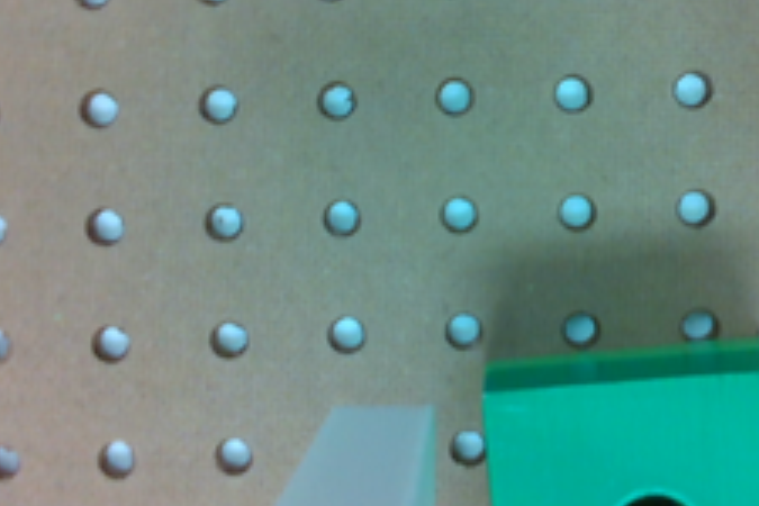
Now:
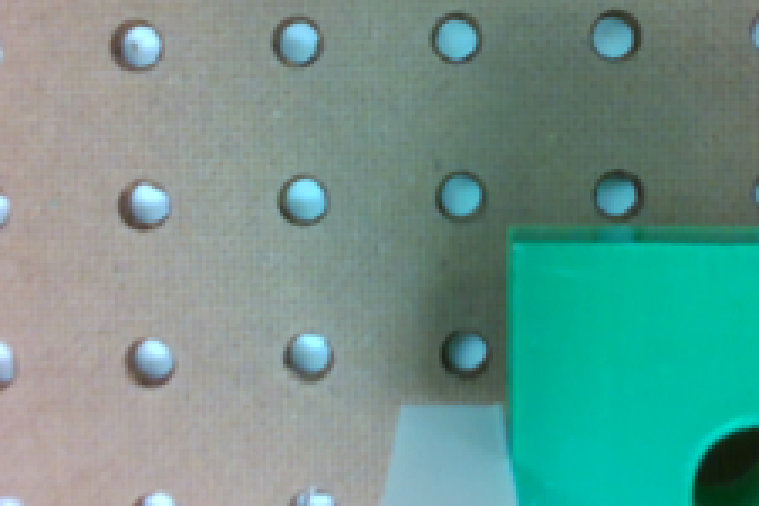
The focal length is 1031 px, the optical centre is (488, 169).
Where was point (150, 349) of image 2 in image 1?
[233, 445]
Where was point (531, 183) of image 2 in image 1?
[516, 321]
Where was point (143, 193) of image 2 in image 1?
[227, 330]
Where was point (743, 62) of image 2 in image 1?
[672, 232]
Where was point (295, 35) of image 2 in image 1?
[339, 211]
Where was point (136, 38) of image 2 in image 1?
[222, 214]
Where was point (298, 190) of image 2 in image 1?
[342, 326]
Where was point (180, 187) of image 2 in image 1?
[255, 326]
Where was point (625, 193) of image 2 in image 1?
[587, 326]
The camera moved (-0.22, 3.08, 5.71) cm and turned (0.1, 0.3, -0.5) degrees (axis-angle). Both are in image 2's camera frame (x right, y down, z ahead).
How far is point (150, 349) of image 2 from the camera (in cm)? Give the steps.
Same point in image 1: (233, 445)
Lens distortion: small
With the camera's turn undone = (233, 445) rotated by (-0.1, -0.3, 0.5) degrees = (225, 445)
Shift in y = 445 - 349 = 96 px
Pixels from centre = 445 - 169 = 276 px
Depth = (focal length * move down - pixels from centre * move ahead) / shift = (1031 * 3.08 - 276 * 5.71) / 96 = (3175.48 - 1575.96) / 96 = 1599.52 / 96 = 16.7 cm
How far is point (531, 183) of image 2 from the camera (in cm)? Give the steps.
Same point in image 1: (516, 321)
Lens distortion: small
With the camera's turn undone = (516, 321) rotated by (-0.1, -0.3, 0.5) degrees = (509, 323)
Shift in y = 323 - 183 = 140 px
Pixels from centre = 323 - 169 = 154 px
Depth = (focal length * move down - pixels from centre * move ahead) / shift = (1031 * 3.08 - 154 * 5.71) / 140 = (3175.48 - 879.34) / 140 = 2296.14 / 140 = 16.4 cm
